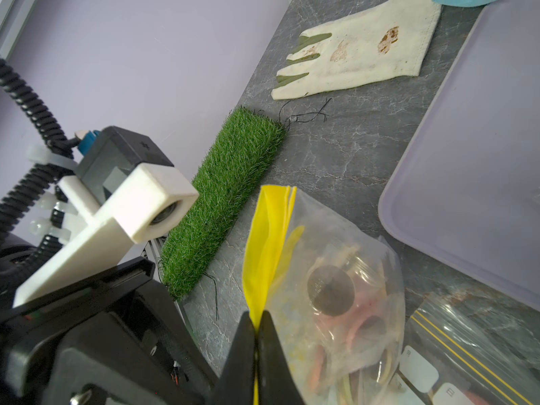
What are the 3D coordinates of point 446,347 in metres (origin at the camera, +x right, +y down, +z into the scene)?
(0.138, 0.107, 0.194)

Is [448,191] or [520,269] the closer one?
[520,269]

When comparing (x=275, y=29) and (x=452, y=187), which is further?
(x=275, y=29)

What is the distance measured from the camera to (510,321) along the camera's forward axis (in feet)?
0.59

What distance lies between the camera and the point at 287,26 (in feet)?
1.69

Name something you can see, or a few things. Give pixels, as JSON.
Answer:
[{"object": "cookies", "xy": [330, 289]}]

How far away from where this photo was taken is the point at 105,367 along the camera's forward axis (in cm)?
9.2

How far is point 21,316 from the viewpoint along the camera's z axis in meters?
0.09

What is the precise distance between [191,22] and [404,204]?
527mm

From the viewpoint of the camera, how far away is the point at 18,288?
0.10 meters

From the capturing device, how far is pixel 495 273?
190mm

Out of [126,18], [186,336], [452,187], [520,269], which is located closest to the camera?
[186,336]

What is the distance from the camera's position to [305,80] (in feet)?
1.29

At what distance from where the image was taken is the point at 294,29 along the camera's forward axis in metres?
0.49

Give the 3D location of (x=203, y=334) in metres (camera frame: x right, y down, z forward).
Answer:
(-0.110, 0.200, 0.367)

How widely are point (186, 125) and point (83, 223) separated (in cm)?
47.8

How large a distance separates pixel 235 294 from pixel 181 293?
112 mm

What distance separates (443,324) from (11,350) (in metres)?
0.27
